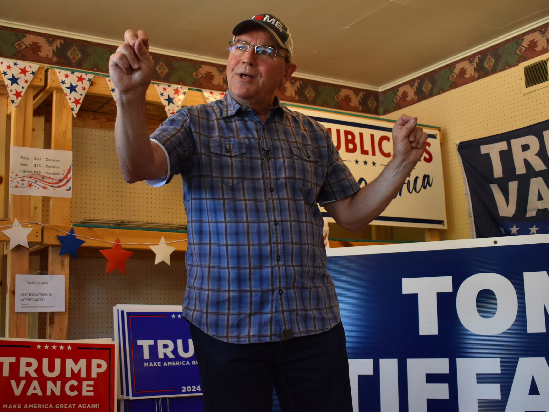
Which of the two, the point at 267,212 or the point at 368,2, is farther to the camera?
the point at 368,2

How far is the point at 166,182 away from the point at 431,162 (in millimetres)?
3803

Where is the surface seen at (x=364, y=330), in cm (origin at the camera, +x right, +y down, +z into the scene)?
(38, 53, 229)

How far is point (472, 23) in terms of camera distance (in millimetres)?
4099

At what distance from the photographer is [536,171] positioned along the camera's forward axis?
3.81m

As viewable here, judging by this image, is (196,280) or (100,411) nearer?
(196,280)

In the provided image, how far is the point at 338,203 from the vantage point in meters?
1.41

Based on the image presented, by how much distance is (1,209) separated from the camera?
3.72 metres

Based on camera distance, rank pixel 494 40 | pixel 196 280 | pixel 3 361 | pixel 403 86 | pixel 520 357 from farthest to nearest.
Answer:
1. pixel 403 86
2. pixel 494 40
3. pixel 3 361
4. pixel 520 357
5. pixel 196 280

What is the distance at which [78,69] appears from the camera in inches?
164

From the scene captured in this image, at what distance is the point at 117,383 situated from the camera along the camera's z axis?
311cm

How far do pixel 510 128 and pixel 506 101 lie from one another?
0.77 feet

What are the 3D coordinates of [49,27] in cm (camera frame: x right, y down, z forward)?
(-172, -136, 412)

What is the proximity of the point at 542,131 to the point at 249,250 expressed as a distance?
3384 mm

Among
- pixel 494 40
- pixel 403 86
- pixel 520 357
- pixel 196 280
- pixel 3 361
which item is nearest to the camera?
pixel 196 280

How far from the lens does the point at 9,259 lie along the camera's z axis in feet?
10.3

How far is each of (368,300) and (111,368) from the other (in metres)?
1.65

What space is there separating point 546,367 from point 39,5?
3.75 metres

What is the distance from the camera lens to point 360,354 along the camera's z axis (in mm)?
2264

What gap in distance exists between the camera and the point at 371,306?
230 cm

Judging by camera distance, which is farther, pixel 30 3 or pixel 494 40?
pixel 494 40

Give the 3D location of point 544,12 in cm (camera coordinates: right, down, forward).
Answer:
(200, -143, 396)

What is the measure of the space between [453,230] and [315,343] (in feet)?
12.5
